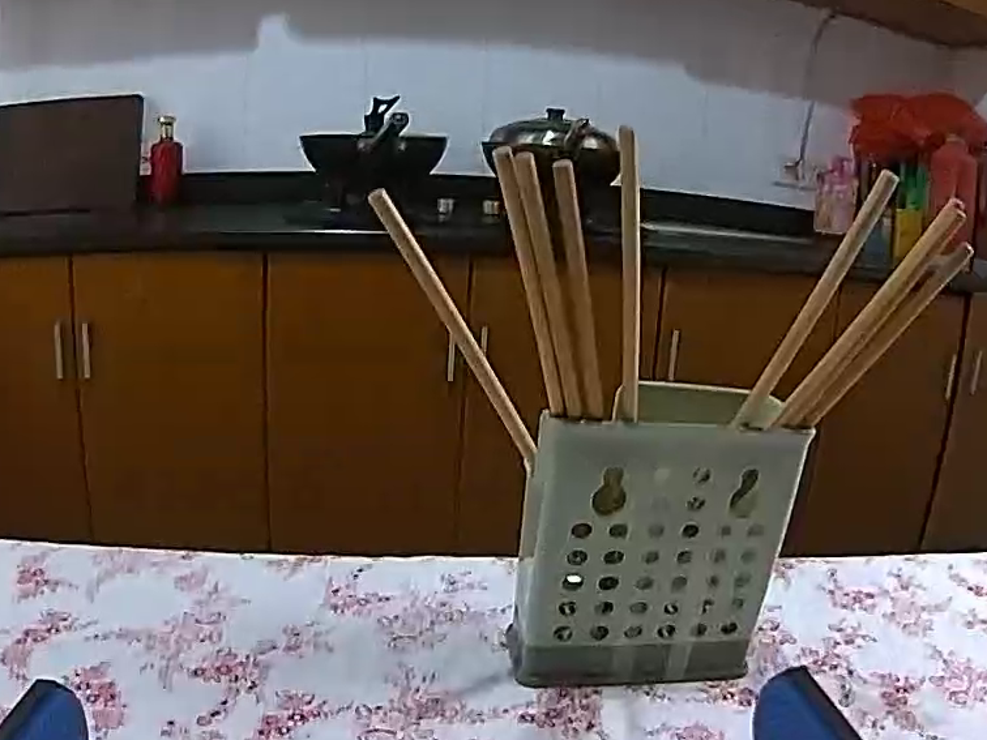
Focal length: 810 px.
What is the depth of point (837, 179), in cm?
187.8
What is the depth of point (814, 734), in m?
0.096
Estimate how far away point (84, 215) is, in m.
1.655
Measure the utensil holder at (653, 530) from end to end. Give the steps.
Real span ≈ 15.3 cm
Edges: (646, 681), (678, 384)
Span in pixels = sqrt((678 - 646)^2 + (681 - 384)^2) = 299 px
